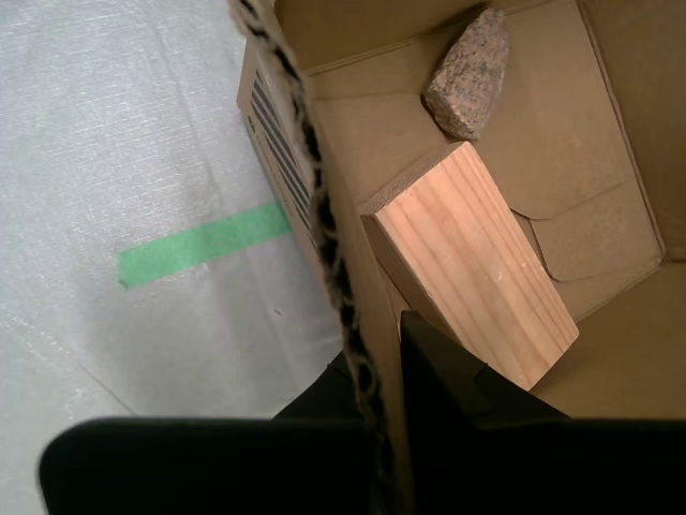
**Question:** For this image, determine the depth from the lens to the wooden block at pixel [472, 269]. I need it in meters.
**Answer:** 0.200

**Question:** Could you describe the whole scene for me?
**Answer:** A black gripper hovers over the edge of an open cardboard box that holds a pale wooden block and a speckled, pinkish-brown rock. Outside the box, on the left, is a light grey surface with a strip of green tape on it.

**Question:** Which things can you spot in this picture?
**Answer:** Cardboard box, wooden block, rock, green tape, black gripper

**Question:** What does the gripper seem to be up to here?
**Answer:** Possibly picking or placing objects in a box

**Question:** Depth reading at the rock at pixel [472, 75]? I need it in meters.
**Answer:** 0.214

